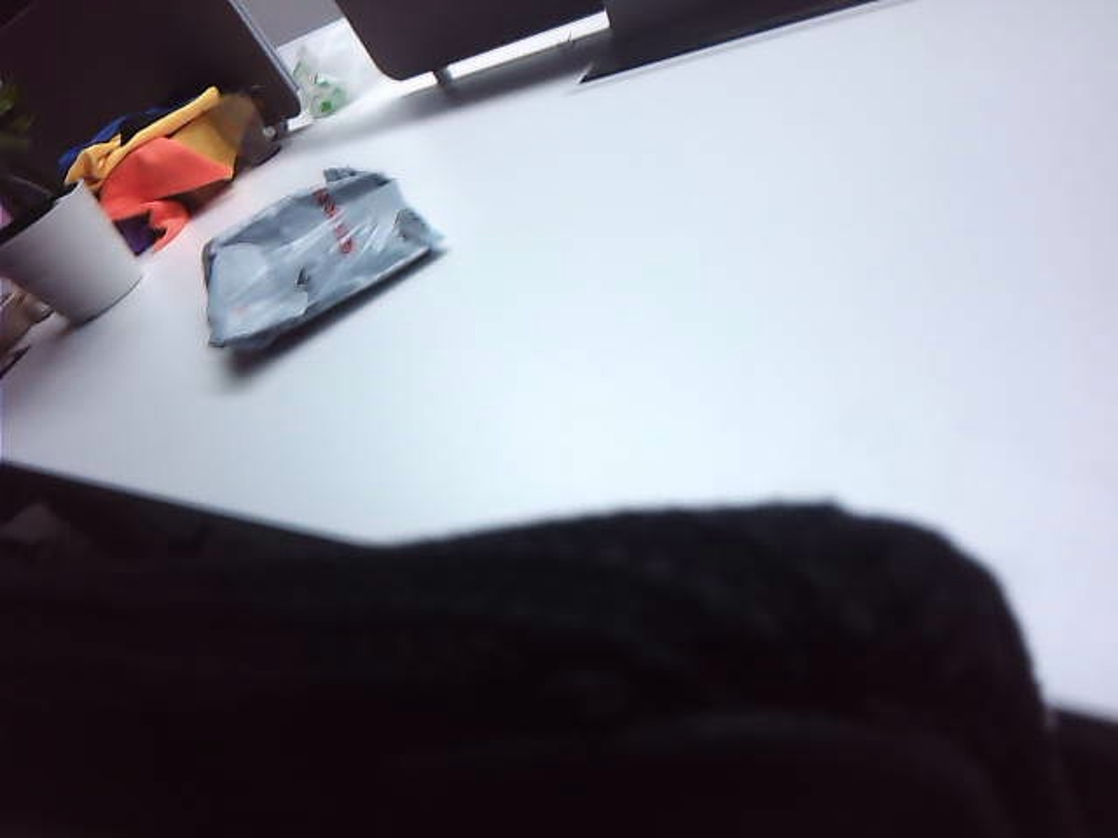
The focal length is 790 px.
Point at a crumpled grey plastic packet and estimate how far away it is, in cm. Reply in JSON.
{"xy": [317, 254], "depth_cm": 75.9}
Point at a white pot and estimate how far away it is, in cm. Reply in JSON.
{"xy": [70, 254], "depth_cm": 108.1}
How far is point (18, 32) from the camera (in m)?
1.36
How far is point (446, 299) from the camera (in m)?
0.63
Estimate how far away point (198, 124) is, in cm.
133.2
